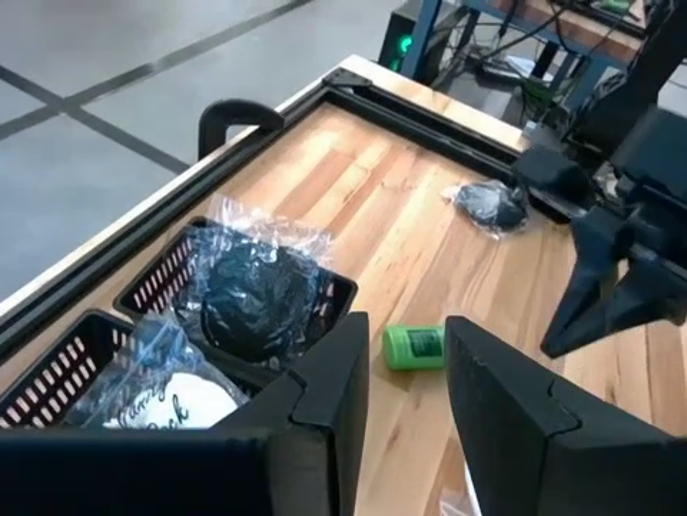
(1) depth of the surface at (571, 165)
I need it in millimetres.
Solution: Close to 280 millimetres.
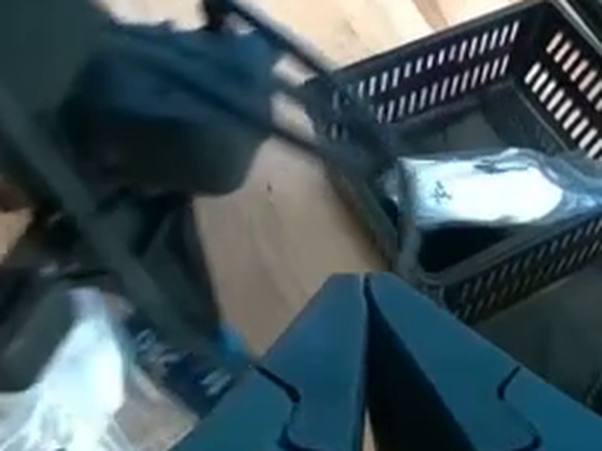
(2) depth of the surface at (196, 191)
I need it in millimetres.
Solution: Close to 263 millimetres.
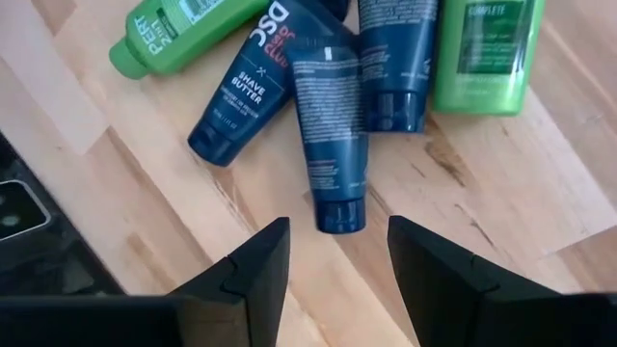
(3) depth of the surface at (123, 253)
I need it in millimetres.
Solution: Close to 244 millimetres.
